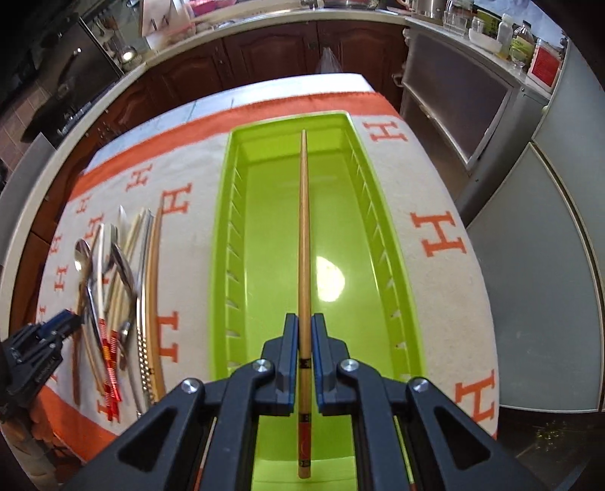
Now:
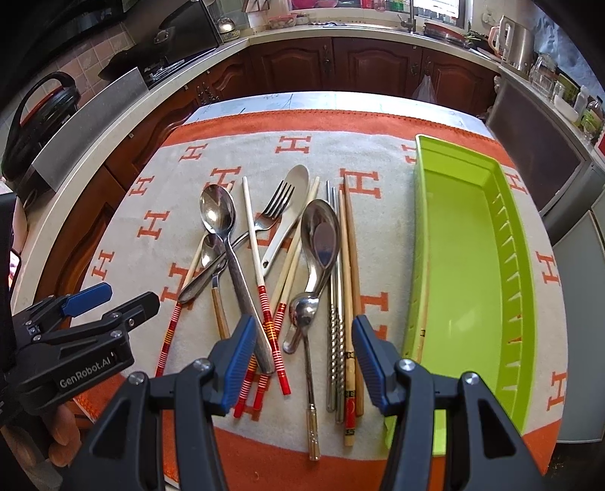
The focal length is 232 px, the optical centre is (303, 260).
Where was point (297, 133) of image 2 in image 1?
[146, 164]
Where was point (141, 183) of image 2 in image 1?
[55, 242]
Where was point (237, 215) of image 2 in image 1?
[94, 261]
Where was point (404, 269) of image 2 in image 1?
[194, 284]
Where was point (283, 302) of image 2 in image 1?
[114, 330]
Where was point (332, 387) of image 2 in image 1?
[145, 396]
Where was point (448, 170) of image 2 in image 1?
[267, 151]
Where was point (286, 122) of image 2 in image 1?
[143, 153]
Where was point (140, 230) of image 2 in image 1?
[55, 285]
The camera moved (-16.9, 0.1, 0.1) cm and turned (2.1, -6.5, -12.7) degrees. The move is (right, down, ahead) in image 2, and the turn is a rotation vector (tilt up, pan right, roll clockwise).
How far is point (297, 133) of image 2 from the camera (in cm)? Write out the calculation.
Match in image 1: (146, 164)
Lens distortion: too large to triangulate
Depth: about 30.8 cm
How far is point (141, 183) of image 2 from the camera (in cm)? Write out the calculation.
Match in image 1: (55, 242)
Lens distortion: too large to triangulate
Depth: about 31.4 cm
